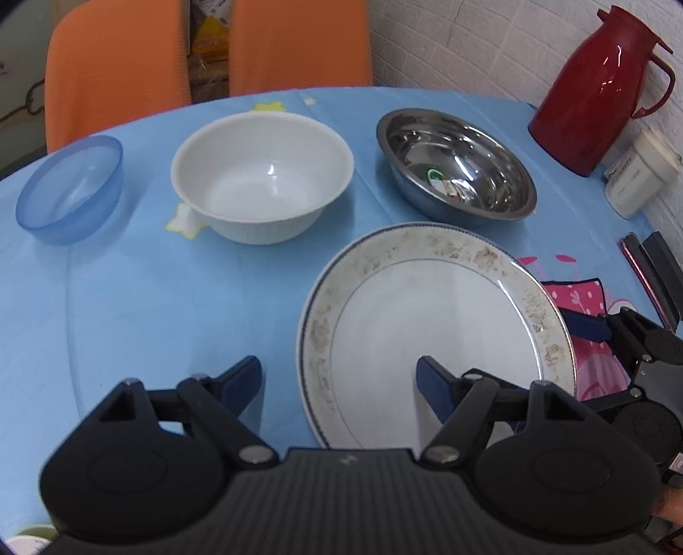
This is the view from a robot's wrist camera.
(1) What depth would a depth sensor at the camera report for the point at x=346, y=78?
Solution: 71 cm
(2) What depth would a depth sensor at the camera report for the steel bowl at pixel x=455, y=165?
Solution: 27 cm
(3) What depth would a depth sensor at the camera report for the white bowl at pixel x=263, y=175?
Solution: 23 cm
